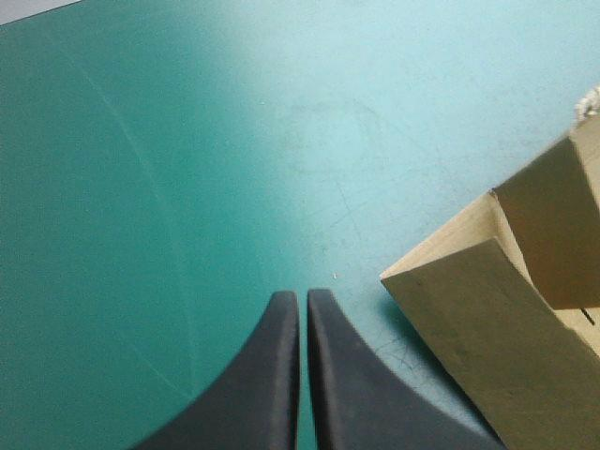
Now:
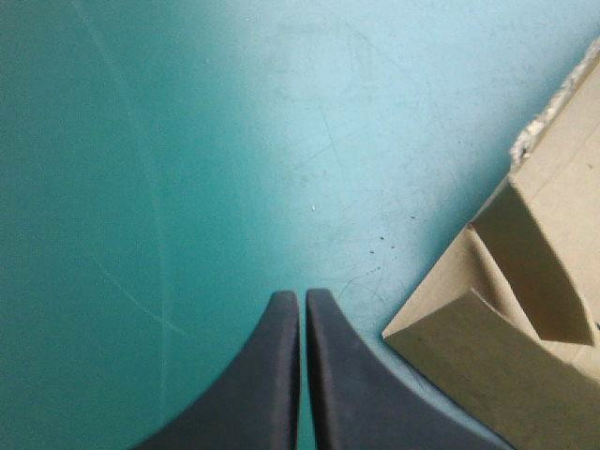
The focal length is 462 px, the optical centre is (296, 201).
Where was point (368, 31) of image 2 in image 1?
[376, 105]
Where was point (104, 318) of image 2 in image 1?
[135, 399]
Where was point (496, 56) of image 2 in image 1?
[500, 120]
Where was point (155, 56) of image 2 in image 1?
[179, 142]
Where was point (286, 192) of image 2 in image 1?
[307, 262]
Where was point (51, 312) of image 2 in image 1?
[84, 395]
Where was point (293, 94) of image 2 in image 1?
[309, 167]
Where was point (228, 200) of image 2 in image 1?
[251, 273]
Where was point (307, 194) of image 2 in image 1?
[327, 263]
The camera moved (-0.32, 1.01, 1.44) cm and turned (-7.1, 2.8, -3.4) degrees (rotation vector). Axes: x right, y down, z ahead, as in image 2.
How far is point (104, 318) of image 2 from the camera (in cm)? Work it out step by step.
In image 1: (135, 399)
Lens distortion: small
With the camera's turn undone = (135, 399) rotated by (7.1, -2.8, 3.4) degrees = (107, 327)
Parallax in y = 327 - 318 = 9 px, too small to triangulate
Depth by eye ≈ 36.3 cm
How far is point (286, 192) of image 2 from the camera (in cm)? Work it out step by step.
In image 1: (307, 262)
Lens distortion: small
With the camera's turn undone = (307, 262) rotated by (7.1, -2.8, 3.4) degrees = (282, 204)
Parallax in y = 204 - 192 = 12 px
Pixels from centre = 204 - 201 = 3 px
Depth = (focal length * move down - pixels from centre * move ahead) / parallax = (462 * 1.01 - 3 * 1.44) / 12 = (466.62 - 4.32) / 12 = 462.3 / 12 = 38.5 cm
